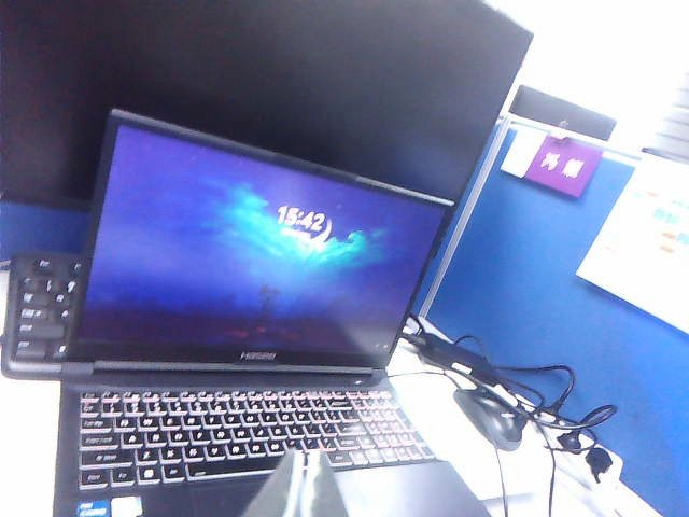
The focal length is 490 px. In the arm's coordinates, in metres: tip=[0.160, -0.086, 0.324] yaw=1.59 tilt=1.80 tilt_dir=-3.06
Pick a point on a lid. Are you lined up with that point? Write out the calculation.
Lid: pixel (249, 260)
Where the gripper would land, going straight down: below the picture
Error right in the picture ≈ -0.074 m
Error up in the picture ≈ 0.378 m
Picture right, in the arm's axes = (cos(yaw), sin(yaw)) = (cos(1.59), sin(1.59)) = (-0.019, 1.000)
Picture up, in the arm's axes = (-sin(yaw), cos(yaw)) = (-1.000, -0.019)
Move = error right × picture right + error up × picture up = -0.074 × (-0.019, 1.000) + 0.378 × (-1.000, -0.019) = (-0.377, -0.081) m
Target = tip + move = (0.160, -0.086) + (-0.377, -0.081) = (-0.217, -0.167) m
Length of the move = √((-0.377)² + (-0.081)²) = 0.386 m
Lined up (within 0.02 m)? 0.386 ≥ 0.02, so no
